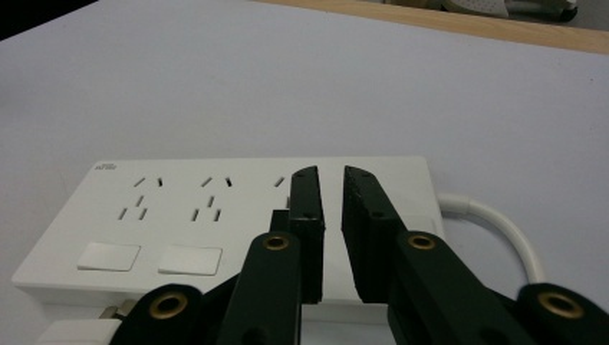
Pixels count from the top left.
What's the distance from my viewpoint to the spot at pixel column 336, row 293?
approximately 13.2 centimeters
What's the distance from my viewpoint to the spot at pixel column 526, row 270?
approximately 15.0 centimeters
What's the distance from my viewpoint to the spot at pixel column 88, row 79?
approximately 33.8 centimeters
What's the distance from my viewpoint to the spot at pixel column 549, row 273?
approximately 15.0 centimeters
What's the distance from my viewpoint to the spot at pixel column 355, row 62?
approximately 30.0 centimeters
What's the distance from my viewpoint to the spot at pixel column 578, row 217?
approximately 16.8 centimeters
